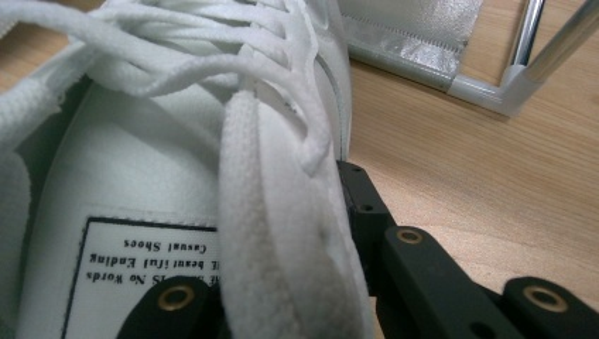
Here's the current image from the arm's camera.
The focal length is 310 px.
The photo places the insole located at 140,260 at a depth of 0.085 metres.
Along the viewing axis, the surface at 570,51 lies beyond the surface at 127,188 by 0.033 metres.
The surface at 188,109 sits 0.090 metres from the camera.
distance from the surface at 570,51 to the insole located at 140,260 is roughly 0.171 metres
